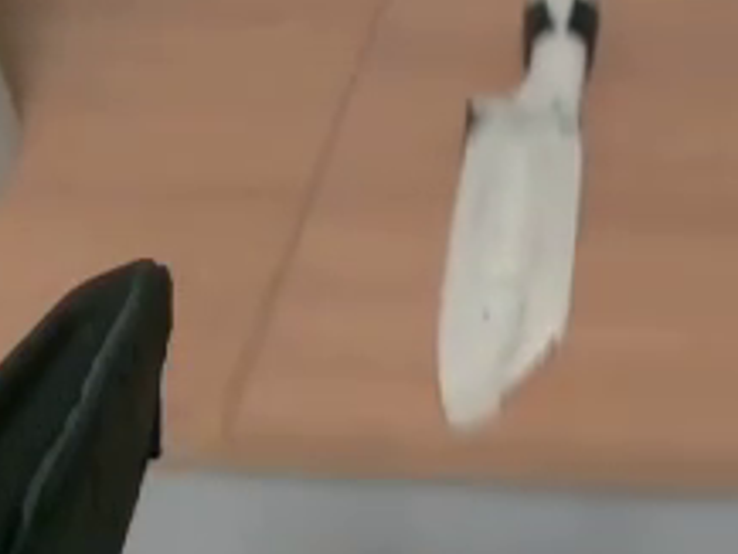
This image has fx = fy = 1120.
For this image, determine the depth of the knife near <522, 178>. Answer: 15.0 in.
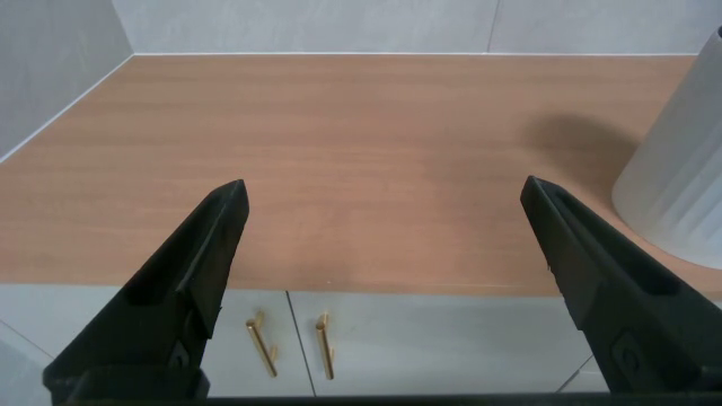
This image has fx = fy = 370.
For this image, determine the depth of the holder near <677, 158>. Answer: 14.3 in.
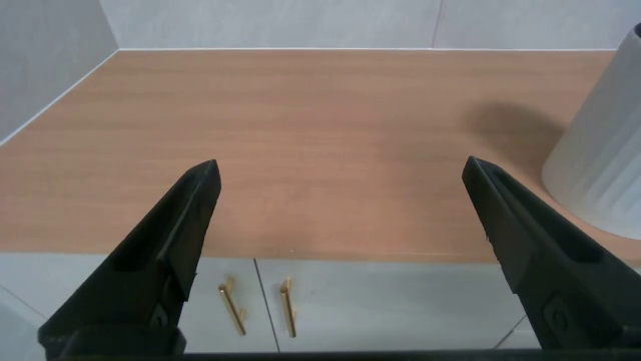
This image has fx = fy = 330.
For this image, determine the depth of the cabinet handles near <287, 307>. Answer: 18.2 in.
